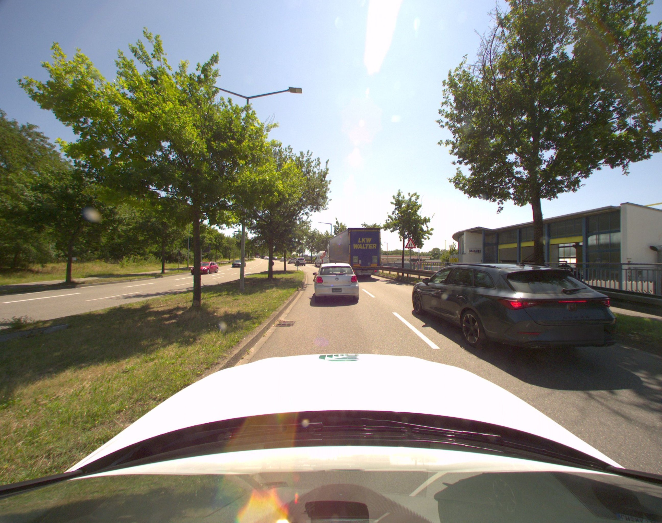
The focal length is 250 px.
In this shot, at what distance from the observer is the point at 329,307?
8.15 meters

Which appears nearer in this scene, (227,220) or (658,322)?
(658,322)

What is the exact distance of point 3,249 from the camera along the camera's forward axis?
22825 millimetres

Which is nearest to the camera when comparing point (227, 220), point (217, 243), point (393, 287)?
point (227, 220)

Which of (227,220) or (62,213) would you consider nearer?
(227,220)

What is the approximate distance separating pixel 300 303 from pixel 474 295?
5900 millimetres

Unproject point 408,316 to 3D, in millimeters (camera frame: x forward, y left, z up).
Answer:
(6603, -1937, -1493)

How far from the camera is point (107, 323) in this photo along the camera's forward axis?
586 centimetres

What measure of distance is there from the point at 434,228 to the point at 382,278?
19.3 ft

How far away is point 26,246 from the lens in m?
21.4

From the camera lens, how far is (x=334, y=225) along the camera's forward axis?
43.7 m

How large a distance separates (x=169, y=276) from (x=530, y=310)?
31.9 m

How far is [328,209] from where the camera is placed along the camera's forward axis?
62.3 feet

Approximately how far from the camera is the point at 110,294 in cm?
1259

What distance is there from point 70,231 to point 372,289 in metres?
21.5

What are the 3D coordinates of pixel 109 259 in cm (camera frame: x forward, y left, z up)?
(3446, 3141, 1)

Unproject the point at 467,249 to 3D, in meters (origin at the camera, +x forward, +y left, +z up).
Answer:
(30.94, -16.43, 1.34)

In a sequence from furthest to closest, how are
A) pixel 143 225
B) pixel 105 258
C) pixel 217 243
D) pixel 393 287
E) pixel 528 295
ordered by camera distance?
pixel 217 243
pixel 105 258
pixel 143 225
pixel 393 287
pixel 528 295

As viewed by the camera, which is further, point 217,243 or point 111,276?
point 217,243

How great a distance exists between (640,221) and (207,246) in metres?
47.5

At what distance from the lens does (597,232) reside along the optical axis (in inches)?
744

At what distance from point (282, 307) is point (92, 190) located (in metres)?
5.82

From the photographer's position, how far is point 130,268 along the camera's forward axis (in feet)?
101
